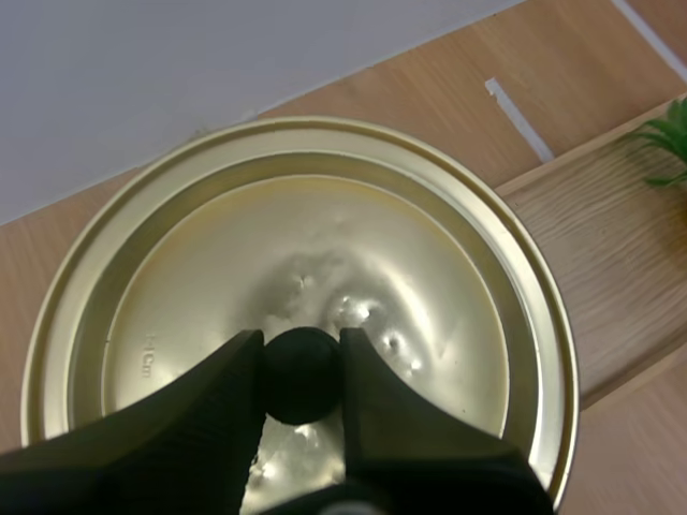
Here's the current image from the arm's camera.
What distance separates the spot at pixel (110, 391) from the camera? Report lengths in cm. Its depth is about 14.4 cm.
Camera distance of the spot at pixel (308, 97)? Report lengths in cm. 34.1 cm, roughly.
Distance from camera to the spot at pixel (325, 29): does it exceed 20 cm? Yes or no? yes
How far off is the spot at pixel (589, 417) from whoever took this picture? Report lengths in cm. Its depth is about 25.8 cm.
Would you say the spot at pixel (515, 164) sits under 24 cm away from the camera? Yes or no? no
